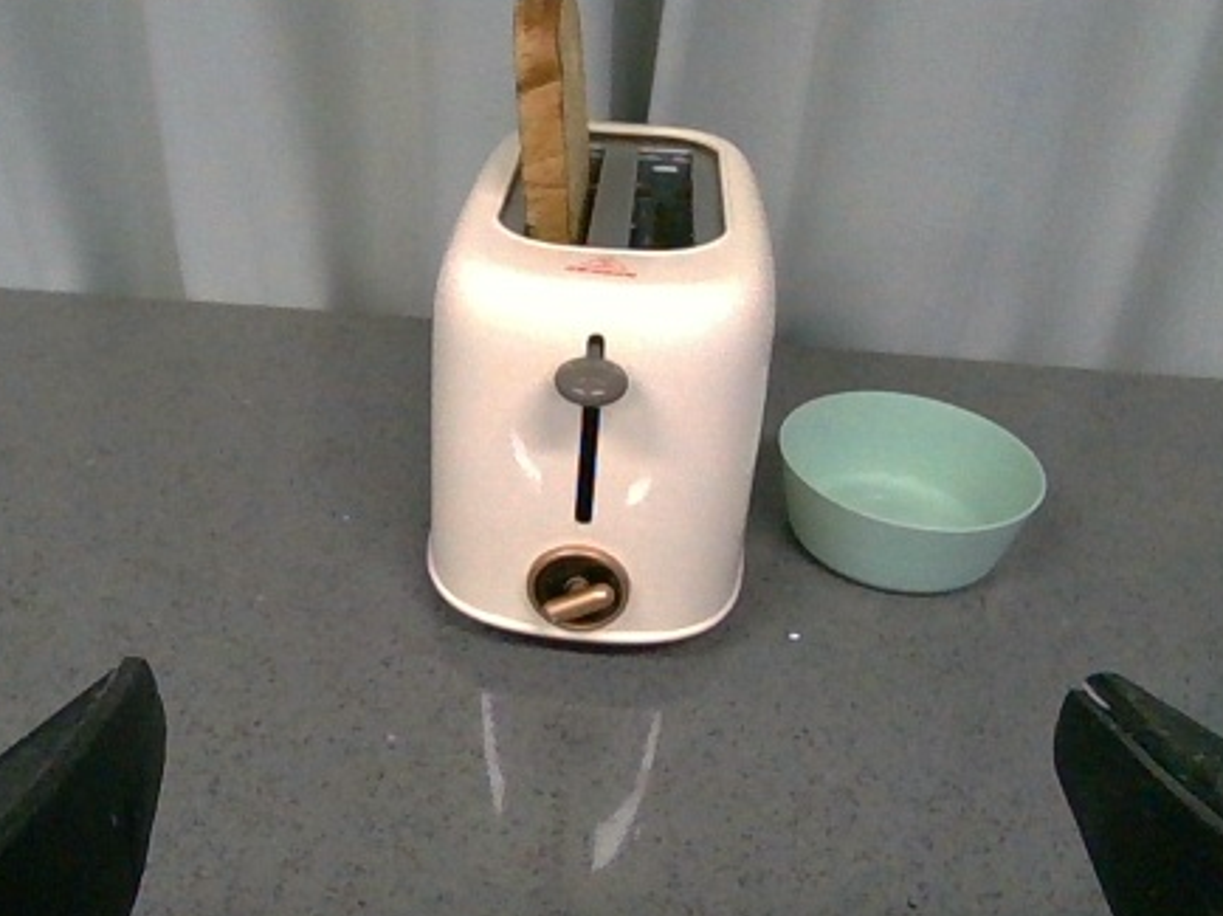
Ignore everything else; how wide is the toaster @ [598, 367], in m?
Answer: 0.120
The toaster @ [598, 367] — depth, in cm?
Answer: 37.0
